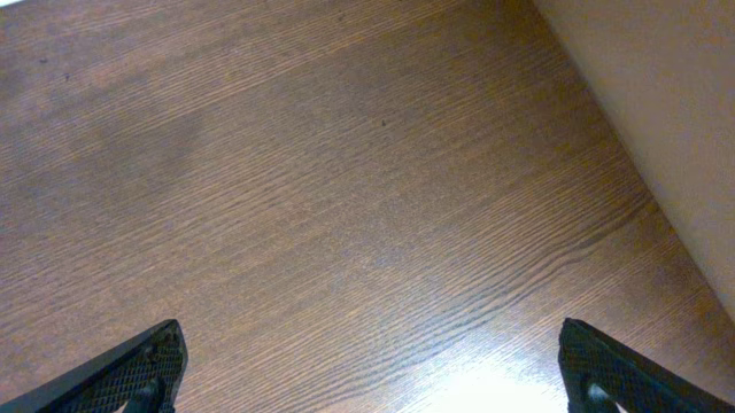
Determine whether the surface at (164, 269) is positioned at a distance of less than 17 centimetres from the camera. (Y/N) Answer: N
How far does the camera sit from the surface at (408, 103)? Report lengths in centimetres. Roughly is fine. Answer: 34 centimetres
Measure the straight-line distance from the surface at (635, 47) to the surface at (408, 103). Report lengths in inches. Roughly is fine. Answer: 8 inches
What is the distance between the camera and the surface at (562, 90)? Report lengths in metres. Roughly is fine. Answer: 0.37 metres
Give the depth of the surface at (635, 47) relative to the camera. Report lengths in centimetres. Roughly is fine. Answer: 32 centimetres
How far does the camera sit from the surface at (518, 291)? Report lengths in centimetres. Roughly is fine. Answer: 32 centimetres
